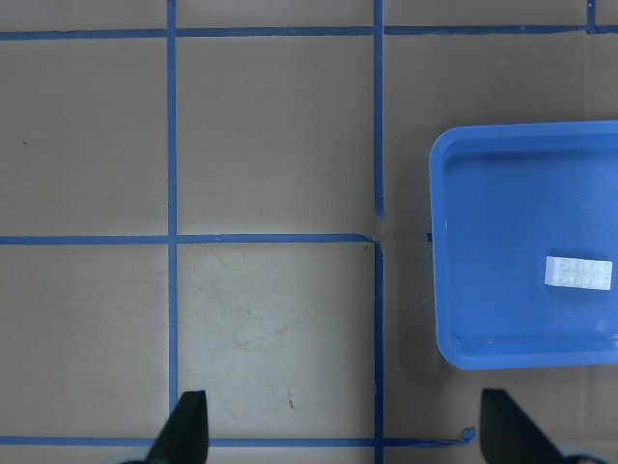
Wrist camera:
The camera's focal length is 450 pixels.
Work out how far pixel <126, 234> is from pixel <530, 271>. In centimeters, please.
The distance is about 47.5 cm.
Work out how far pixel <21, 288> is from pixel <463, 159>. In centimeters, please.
The distance is about 54.1 cm.
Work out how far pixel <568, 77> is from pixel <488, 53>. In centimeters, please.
The distance is about 9.7 cm.
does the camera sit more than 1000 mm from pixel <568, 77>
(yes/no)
no
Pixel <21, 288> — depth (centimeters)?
Depth: 52.9 cm.
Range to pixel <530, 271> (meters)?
Its depth is about 0.517 m.
